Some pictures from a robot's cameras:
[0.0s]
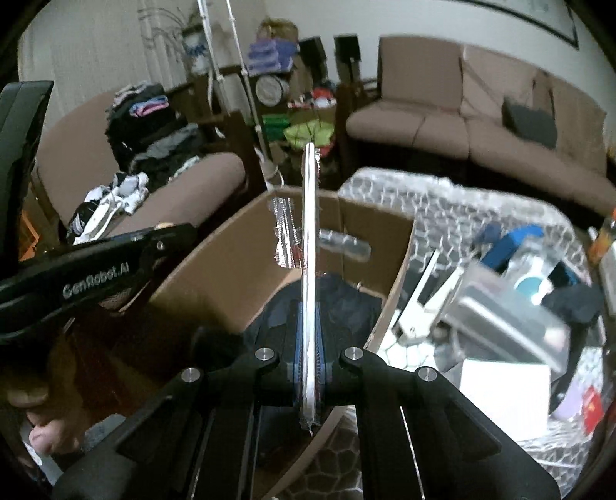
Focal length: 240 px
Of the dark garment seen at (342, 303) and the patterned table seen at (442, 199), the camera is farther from the patterned table.
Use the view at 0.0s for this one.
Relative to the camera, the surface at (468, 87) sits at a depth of 90.9 cm.
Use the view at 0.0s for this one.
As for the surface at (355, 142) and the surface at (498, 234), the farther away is the surface at (355, 142).
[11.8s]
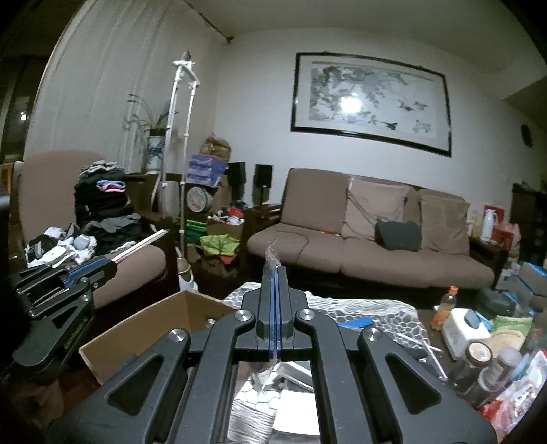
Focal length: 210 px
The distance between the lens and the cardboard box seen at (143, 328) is 30.9 cm.
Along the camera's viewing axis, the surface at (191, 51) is 149.7 cm out.
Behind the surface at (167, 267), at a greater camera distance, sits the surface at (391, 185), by 56.3 cm.
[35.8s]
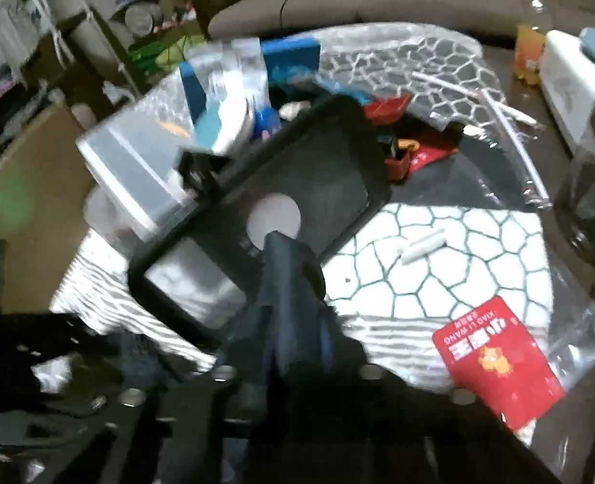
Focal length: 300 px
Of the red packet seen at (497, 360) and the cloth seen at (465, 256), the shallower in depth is the red packet.
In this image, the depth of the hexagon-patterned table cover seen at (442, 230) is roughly 20.1 cm.
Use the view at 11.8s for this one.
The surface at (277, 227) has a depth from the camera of 166.2 cm.
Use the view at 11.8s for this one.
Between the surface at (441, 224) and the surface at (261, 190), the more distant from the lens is the surface at (261, 190).
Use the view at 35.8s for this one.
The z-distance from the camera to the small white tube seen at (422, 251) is 19.7 cm.
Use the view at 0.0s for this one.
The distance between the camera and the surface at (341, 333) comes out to 9.5 cm.
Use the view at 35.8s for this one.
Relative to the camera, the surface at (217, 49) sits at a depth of 22.6 cm.
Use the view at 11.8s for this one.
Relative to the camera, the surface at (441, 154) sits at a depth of 151.6 cm.
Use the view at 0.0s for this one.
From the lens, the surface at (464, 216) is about 42.1 cm away.
